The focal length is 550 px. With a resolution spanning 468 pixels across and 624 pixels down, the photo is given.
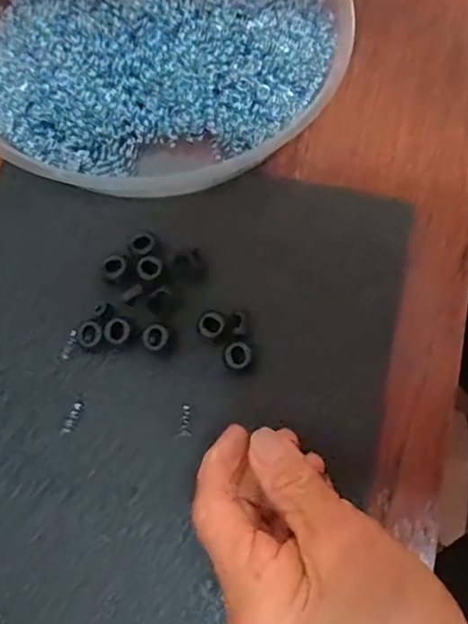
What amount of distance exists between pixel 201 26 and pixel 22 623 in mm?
323

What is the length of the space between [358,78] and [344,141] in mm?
46

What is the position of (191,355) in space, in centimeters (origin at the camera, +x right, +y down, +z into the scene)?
(-2.1, 2.3, 29.4)

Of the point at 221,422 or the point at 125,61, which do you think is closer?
the point at 221,422

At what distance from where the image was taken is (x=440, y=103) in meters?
0.333

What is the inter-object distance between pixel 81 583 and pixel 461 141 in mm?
321

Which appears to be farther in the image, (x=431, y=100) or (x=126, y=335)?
(x=431, y=100)

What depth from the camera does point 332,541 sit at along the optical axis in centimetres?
19.6

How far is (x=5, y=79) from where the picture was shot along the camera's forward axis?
32.3cm

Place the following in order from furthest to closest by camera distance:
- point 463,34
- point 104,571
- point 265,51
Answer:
point 463,34
point 265,51
point 104,571

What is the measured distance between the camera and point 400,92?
339mm

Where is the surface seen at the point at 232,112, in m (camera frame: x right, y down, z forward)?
(0.000, -0.117, 0.316)

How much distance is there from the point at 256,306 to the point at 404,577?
151 mm

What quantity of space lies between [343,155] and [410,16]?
4.43 inches

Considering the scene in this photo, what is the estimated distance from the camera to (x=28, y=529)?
0.948 feet

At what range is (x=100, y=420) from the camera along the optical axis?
0.980 feet

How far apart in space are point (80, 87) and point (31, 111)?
0.031 meters

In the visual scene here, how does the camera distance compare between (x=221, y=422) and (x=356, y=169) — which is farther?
(x=356, y=169)

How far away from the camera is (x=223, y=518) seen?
208 millimetres

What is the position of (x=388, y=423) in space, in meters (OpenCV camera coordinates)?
(0.083, 0.059, 0.285)

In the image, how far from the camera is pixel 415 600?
19.5cm

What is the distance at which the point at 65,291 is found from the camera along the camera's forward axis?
1.019 feet

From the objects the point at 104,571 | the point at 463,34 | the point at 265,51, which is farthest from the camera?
the point at 463,34
